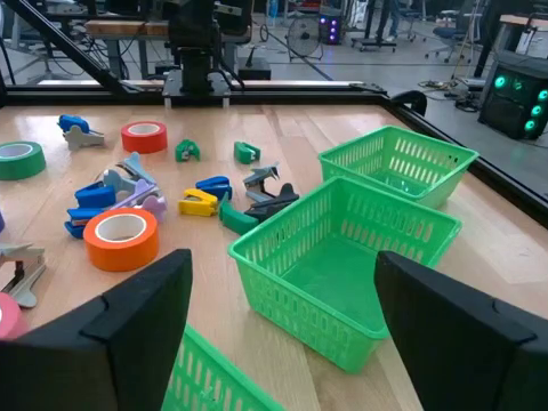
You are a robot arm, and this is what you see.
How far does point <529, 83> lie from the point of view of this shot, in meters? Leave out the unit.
2.957
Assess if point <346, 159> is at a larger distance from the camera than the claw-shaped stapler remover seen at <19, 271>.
yes
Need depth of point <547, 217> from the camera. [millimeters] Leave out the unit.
404
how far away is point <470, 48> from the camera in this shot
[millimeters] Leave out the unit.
4216
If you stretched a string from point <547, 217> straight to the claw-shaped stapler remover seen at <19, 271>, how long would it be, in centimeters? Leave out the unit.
50.3
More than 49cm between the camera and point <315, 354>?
no
